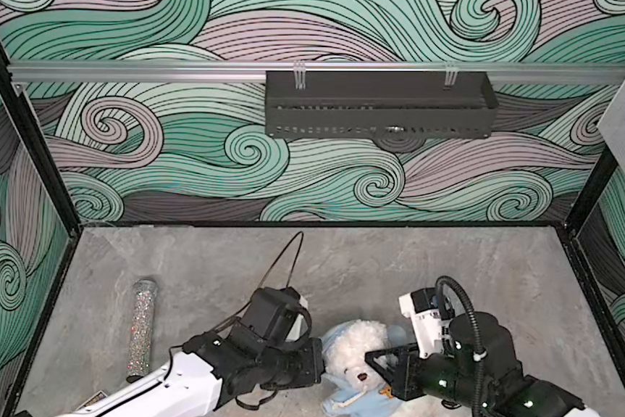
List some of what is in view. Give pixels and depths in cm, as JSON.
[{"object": "clear tube with beads", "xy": [143, 291], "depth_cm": 105.5}]
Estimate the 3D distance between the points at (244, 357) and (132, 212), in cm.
76.7
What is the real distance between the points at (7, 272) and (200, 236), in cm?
39.6
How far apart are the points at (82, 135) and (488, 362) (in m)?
0.92
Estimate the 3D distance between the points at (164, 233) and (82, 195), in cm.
20.6
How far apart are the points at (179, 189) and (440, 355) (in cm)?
78.6
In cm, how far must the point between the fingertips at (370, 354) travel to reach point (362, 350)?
2.0
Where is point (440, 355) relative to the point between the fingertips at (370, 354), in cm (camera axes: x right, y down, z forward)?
8.1, -1.3, -9.1
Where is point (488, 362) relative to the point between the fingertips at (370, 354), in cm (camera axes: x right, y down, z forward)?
10.4, -2.4, -20.2
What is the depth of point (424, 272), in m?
1.13
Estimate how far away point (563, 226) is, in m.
1.26
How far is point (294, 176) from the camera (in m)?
1.17
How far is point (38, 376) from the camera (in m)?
0.99
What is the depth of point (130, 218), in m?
1.27
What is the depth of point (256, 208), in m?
1.24
